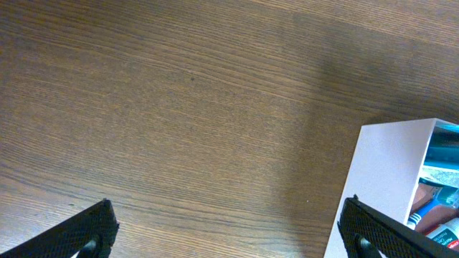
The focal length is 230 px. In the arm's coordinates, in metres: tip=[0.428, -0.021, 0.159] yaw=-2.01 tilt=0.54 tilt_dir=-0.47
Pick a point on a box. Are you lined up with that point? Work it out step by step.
Box: at (392, 142)
Spot straight below the gripper: (225, 171)
Gap right in the picture: about 0.151 m
Gap up in the picture: about 0.031 m
Picture right, in the arm's axes = (cos(yaw), sin(yaw)) = (cos(-2.01), sin(-2.01)) = (-0.425, -0.905)
Picture up, in the arm's axes = (-sin(yaw), cos(yaw)) = (0.905, -0.425)
Move = gap right * picture right + gap up * picture up = 0.151 * (-0.425, -0.905) + 0.031 * (0.905, -0.425) = (-0.036, -0.150) m
Target = tip + move = (0.428, -0.021) + (-0.036, -0.150) = (0.392, -0.171) m
Length of the move = sqrt((-0.036)^2 + (-0.150)^2) = 0.154 m
Lined up (within 0.02 m)? 0.154 >= 0.02, so no
